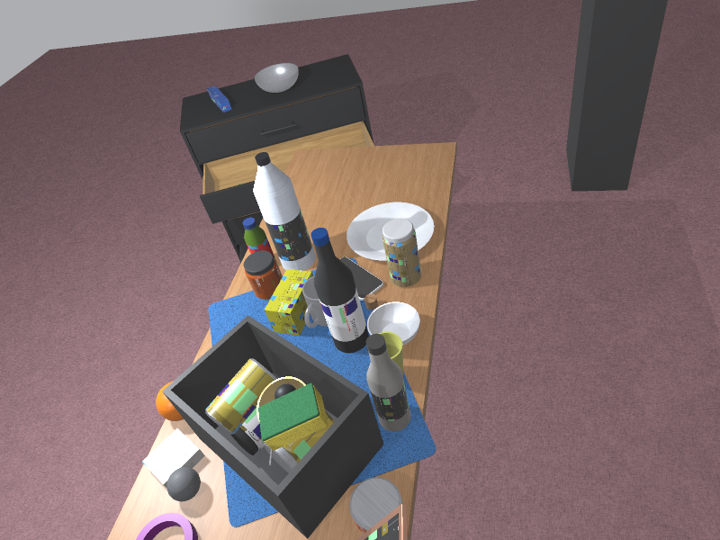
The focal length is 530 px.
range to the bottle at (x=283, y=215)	119cm
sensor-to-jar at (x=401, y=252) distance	113cm
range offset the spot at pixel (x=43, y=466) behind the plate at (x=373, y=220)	67cm
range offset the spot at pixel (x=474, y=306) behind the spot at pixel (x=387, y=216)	85cm
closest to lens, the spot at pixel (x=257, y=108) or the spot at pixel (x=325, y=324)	the spot at pixel (x=325, y=324)
